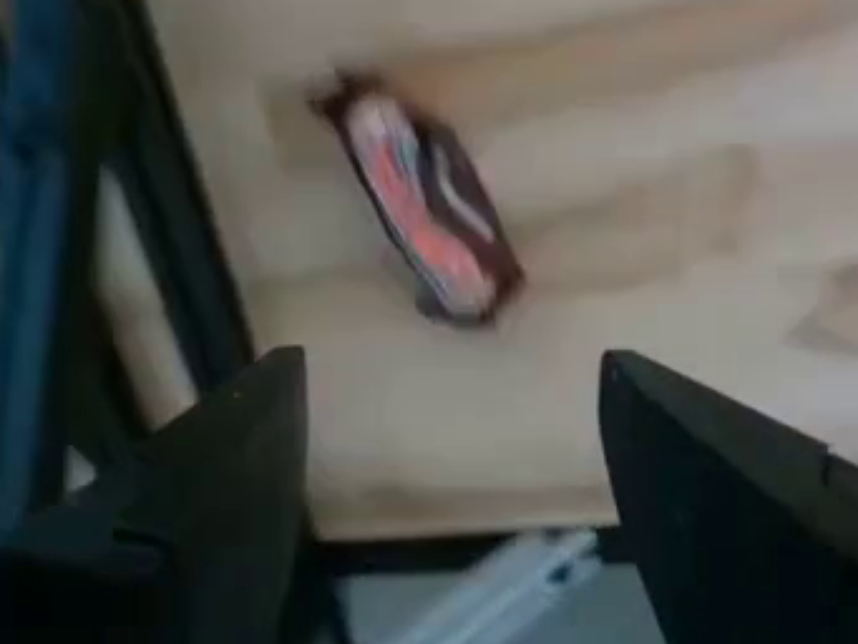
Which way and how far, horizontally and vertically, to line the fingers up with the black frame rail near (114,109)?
8.8 cm left / 1.1 cm up
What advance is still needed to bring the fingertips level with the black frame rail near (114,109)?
13.6 cm
